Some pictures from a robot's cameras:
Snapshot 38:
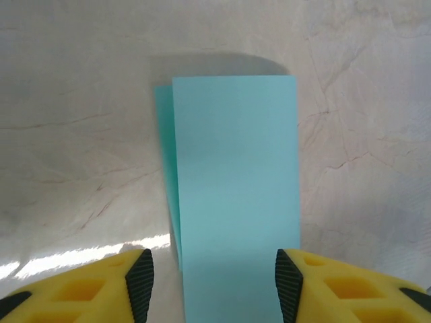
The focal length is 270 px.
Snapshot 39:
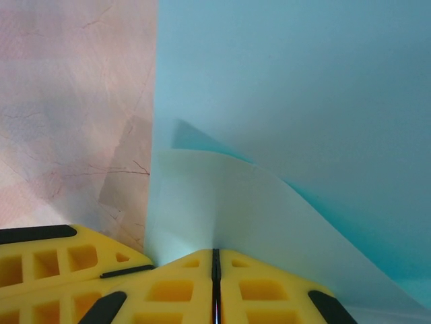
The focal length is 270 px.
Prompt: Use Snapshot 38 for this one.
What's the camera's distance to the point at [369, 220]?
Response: 28.3 centimeters

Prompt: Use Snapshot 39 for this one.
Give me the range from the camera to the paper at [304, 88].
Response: 5.8 centimeters

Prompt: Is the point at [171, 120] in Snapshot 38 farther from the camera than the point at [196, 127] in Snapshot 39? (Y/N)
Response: Y

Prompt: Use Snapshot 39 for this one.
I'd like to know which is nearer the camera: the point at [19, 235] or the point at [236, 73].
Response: the point at [236, 73]

